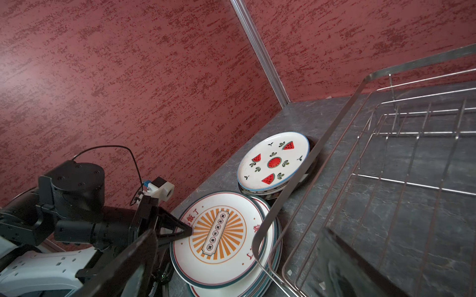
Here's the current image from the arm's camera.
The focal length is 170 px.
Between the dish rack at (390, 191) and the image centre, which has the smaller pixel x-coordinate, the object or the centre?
The centre
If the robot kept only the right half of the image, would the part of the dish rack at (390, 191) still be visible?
Yes
